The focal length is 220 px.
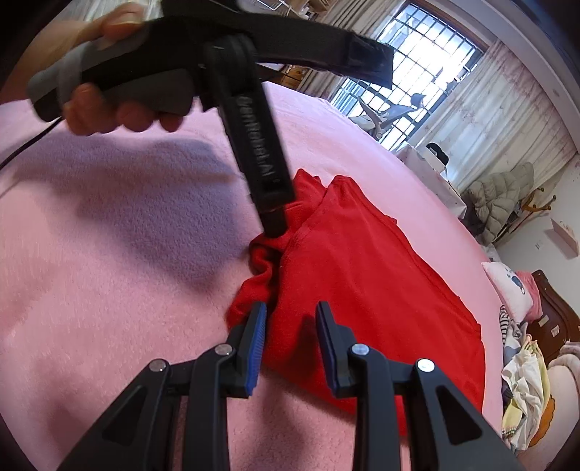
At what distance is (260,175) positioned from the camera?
99mm

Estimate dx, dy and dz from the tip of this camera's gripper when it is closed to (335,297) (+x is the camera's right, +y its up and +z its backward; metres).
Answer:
(0.034, -0.001, -0.040)

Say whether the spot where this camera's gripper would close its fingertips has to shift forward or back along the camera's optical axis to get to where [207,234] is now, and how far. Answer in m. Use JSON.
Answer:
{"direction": "forward", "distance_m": 0.037}

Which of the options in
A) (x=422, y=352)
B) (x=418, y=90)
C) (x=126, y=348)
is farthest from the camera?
(x=418, y=90)

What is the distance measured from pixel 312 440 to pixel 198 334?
0.330ft

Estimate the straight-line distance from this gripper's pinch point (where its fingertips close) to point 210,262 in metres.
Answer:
0.070

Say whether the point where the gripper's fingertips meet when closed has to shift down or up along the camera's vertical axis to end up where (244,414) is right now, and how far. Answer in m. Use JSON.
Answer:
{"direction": "down", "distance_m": 0.057}

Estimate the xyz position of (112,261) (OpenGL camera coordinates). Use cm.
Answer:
(-12.0, -0.8, -11.4)

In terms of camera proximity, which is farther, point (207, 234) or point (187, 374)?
point (207, 234)

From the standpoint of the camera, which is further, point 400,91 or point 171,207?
point 400,91

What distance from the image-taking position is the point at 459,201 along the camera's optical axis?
4.254ft

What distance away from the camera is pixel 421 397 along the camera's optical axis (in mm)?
53

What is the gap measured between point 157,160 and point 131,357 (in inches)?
6.98

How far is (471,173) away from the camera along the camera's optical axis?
1.510 metres

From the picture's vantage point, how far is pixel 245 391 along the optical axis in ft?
0.216

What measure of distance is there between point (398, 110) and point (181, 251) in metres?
2.126

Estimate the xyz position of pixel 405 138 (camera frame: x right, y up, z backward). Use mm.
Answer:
(1177, 1149, -1883)

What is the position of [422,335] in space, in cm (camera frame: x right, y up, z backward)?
(14.5, -9.5, -20.3)

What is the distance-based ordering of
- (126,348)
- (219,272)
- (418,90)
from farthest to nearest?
(418,90) → (219,272) → (126,348)

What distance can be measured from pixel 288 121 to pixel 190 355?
507mm

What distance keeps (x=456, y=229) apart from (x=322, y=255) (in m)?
1.059

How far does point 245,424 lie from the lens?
9.6 centimetres

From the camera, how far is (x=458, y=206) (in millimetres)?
1310

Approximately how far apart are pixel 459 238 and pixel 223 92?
1.079 m

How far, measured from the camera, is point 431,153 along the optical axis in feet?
4.759

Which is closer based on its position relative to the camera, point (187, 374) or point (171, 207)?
point (187, 374)

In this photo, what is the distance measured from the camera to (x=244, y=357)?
0.076 meters
